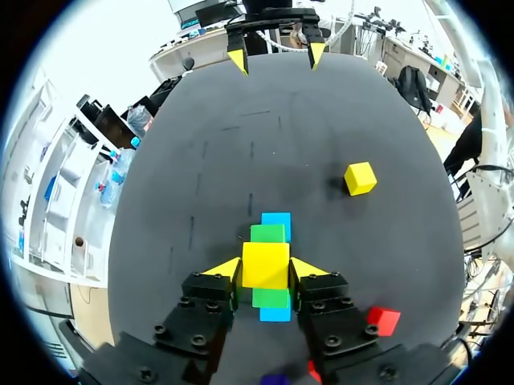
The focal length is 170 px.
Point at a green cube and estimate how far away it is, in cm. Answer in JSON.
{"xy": [261, 233], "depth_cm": 14.1}
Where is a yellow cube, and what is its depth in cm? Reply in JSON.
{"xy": [265, 260], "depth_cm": 11.3}
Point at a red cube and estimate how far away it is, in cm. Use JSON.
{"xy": [382, 317], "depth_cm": 11.1}
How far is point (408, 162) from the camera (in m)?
0.207
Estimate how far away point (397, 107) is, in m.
0.260
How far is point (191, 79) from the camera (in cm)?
43.2
